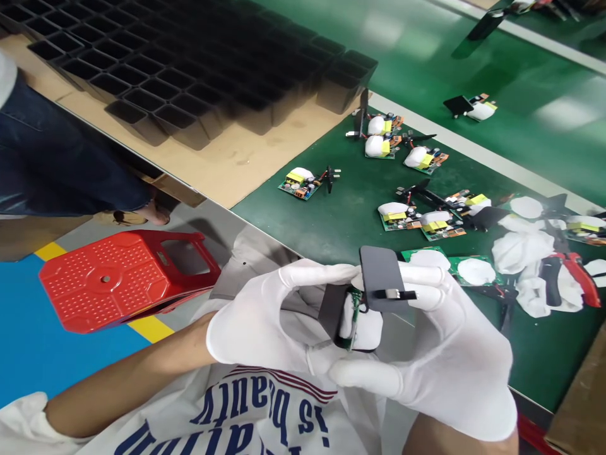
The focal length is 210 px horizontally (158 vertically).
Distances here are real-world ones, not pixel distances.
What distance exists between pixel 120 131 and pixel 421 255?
0.513 m

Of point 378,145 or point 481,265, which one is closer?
point 481,265

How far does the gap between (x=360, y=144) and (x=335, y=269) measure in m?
0.306

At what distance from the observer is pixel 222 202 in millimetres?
295

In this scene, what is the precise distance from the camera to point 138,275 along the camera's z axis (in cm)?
52.9

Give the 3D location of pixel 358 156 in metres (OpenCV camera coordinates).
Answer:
(0.088, -0.151, 0.344)

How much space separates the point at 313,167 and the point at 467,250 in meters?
0.283

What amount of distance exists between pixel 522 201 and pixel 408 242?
7.56 inches

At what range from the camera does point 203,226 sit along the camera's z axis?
104.8 centimetres

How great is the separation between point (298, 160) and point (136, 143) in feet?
0.836

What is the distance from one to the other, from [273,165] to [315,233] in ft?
0.498

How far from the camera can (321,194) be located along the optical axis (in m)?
0.318

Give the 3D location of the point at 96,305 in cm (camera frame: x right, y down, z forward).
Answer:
(-53.0, 26.6, 50.1)

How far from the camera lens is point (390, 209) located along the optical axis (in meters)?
0.304

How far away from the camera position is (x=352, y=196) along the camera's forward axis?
1.068ft

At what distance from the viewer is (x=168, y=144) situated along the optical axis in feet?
1.009

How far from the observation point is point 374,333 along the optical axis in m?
0.145

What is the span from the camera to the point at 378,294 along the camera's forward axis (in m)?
0.132

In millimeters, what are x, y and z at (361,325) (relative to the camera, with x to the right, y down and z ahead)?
(39, 86, 144)
